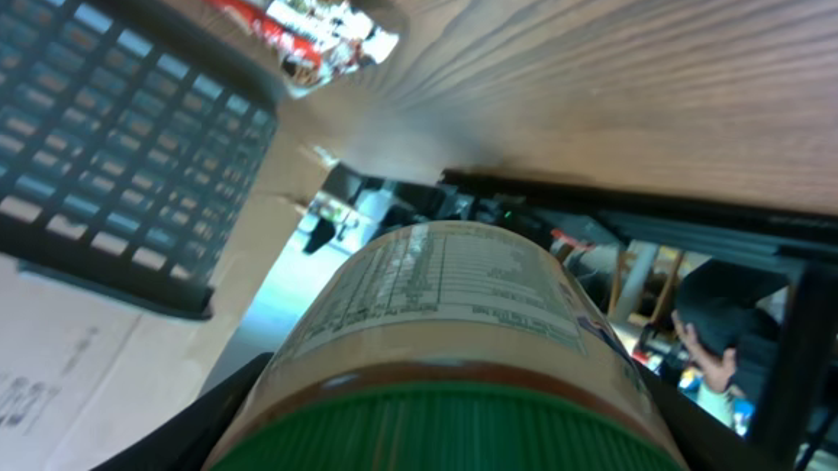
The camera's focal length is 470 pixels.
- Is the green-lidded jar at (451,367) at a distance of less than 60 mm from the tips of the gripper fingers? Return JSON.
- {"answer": true}
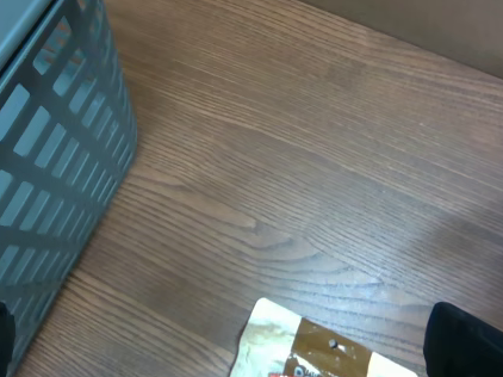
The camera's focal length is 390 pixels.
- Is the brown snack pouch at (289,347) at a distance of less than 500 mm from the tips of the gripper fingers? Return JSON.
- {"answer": true}
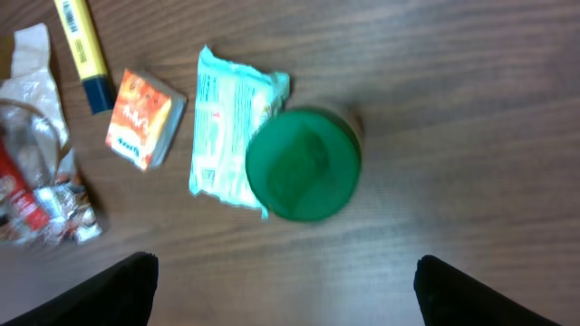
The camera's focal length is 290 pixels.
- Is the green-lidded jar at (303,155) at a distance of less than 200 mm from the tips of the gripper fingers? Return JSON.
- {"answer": true}
